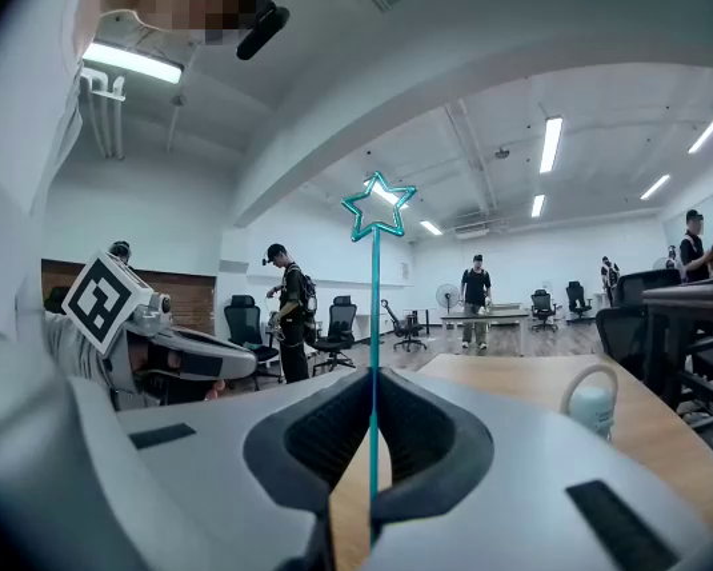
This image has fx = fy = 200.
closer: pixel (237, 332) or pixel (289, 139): pixel (289, 139)
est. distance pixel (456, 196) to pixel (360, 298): 3.3m
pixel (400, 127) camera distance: 2.3m
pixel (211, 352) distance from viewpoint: 0.2m
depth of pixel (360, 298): 4.5m
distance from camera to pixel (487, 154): 2.7m
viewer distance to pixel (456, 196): 4.1m
